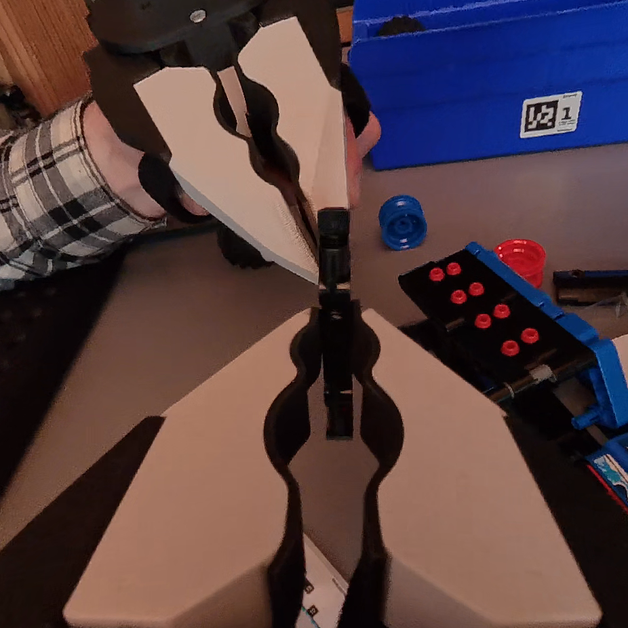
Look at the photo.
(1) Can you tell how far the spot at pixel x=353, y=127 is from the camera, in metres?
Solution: 0.228
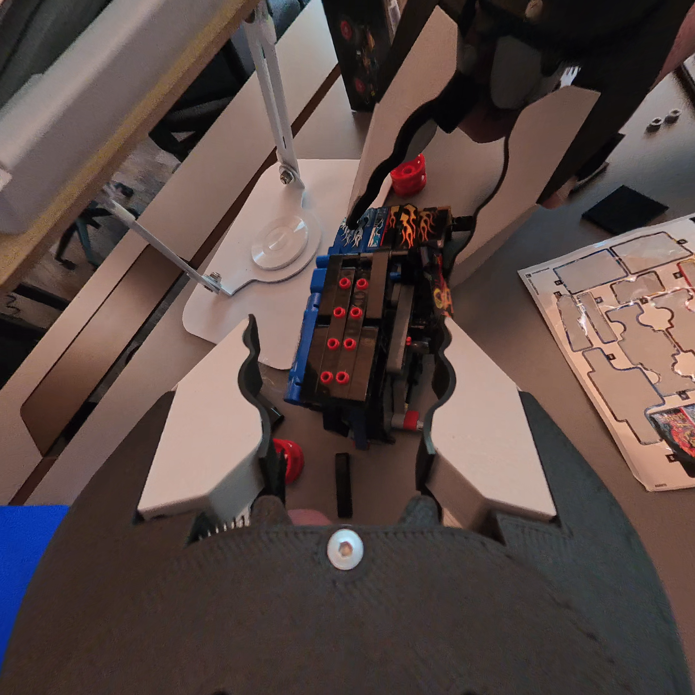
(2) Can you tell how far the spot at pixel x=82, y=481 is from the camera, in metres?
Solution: 0.275
